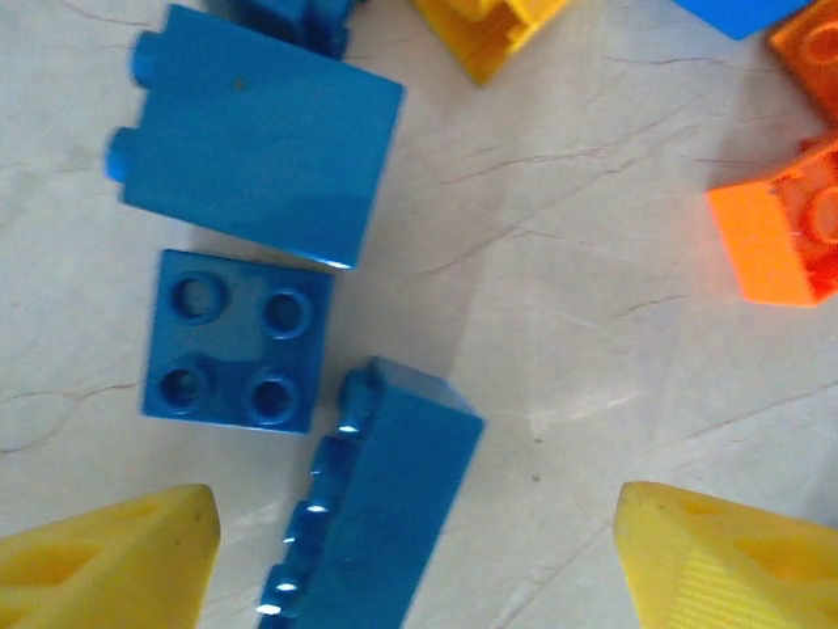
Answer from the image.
Q: If the end effector wanted to touch the orange lego @ (778,219), how should it shift along each of its own axes? [centimeters] Leave out the unit. Use signs: + is right and up and forward.
A: (+8.1, +4.2, +4.3)
Q: How far is it from the fingertips to the blue brick @ (240,326)? [centimeters] Leave out the unit.
A: 4.6
